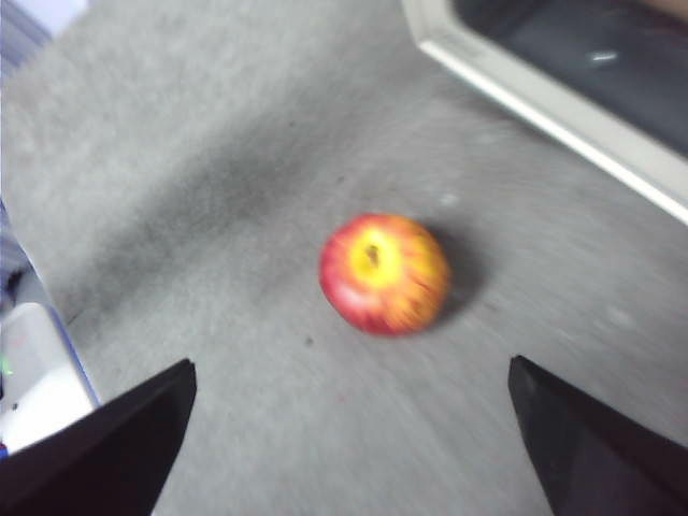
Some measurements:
1. Could you estimate how far the spot at (201, 231) is from the camera? In centimeters, please. Just the number.
38.7
2. How far away does the spot at (202, 497) sit from the point where this was shot? In centimeters, please. Just the number.
31.3
3. Could you estimate how far the apple at (384, 273) is from the camera? In centimeters, please. Just the number.
26.2
4. Of the spot at (428, 314) and the spot at (206, 166), which lies nearer to the camera?
spot at (428, 314)
5. Guess how far the spot at (209, 235) is from the lens. In centimeters, please. Just the number.
38.3
6. What's the camera's distance to the spot at (288, 401)? In centimeters, please. Just the number.
31.6
